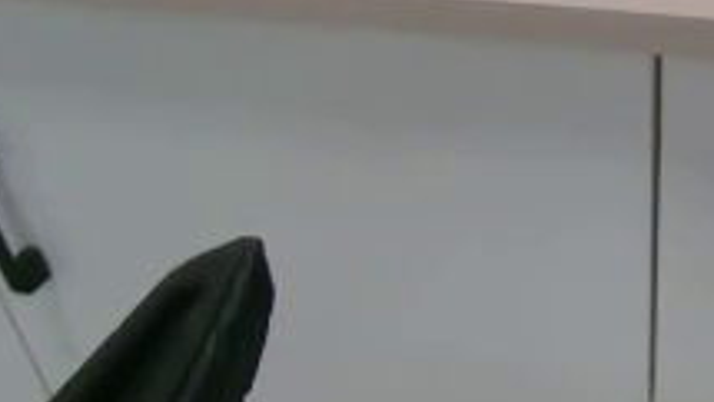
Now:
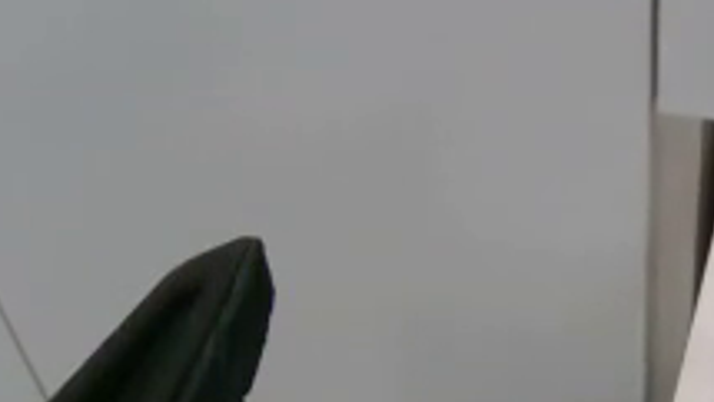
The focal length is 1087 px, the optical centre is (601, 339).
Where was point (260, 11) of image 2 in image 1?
[340, 330]
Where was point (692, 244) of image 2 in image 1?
out of view
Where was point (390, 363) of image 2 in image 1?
out of view
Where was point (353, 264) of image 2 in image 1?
out of view
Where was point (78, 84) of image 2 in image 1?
hidden
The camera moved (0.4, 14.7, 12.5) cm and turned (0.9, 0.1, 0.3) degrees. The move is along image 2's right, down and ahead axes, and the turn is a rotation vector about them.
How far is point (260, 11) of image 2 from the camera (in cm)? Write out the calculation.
In image 1: (340, 330)
Lens distortion: small
Without the rotation = (340, 330) rotated by (-0.9, -0.1, -0.3) degrees = (338, 348)
Shift in y = 348 - 11 = 337 px
Pixels from centre = 348 - 339 = 9 px
Depth = (focal length * move down - pixels from centre * move ahead) / shift = (1087 * 14.7 - 9 * 12.5) / 337 = (15978.9 - 112.5) / 337 = 15866.4 / 337 = 47.1 cm
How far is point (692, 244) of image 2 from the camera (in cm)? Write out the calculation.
In image 1: out of view, so can't triangulate
Depth: about 50.9 cm
